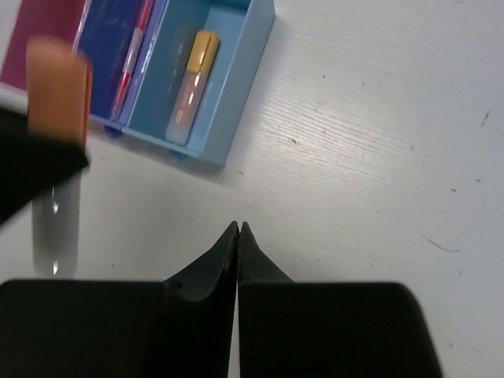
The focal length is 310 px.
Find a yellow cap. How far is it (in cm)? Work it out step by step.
Position in the image: (205, 46)
Edge pixels: (197, 71), (210, 32)
Size in pixels = sqrt((210 - 197)^2 + (71 - 32)^2) = 41 px
Physical size: about 4.1 cm
Distance from the camera = focal length * physical size / size in pixels = 310 * 4.1 / 41 = 31.0 cm
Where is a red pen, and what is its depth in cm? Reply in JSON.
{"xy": [137, 38], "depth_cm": 33.1}
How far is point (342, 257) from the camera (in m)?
0.295
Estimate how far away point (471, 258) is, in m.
0.272
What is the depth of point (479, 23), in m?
0.273
